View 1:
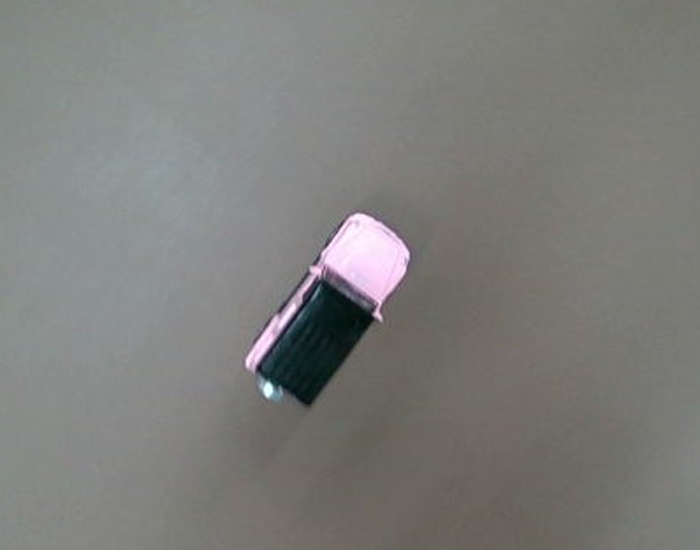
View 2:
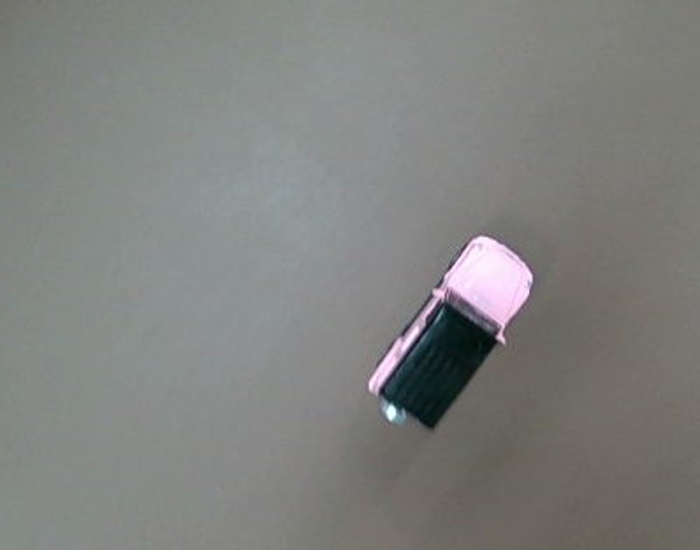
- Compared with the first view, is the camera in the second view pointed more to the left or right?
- left
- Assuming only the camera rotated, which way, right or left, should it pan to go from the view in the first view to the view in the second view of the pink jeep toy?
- left
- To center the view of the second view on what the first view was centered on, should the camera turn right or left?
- right
